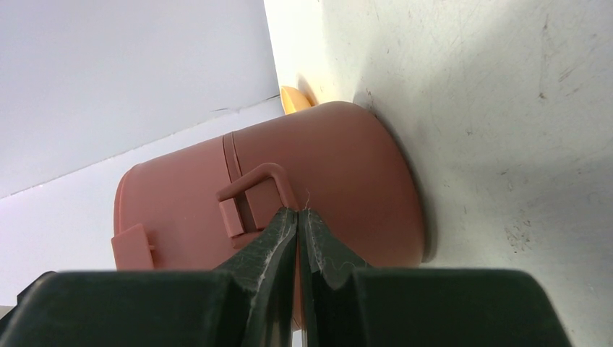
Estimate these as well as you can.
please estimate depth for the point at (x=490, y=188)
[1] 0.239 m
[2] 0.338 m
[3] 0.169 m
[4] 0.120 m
4
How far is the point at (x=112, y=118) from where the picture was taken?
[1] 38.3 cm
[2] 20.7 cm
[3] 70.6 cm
3
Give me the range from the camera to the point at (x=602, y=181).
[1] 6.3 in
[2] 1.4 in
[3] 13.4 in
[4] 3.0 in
4
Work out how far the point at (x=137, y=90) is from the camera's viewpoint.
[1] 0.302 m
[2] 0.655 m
2
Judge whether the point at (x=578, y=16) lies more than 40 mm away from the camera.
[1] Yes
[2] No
1
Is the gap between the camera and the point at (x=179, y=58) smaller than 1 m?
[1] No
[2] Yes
2
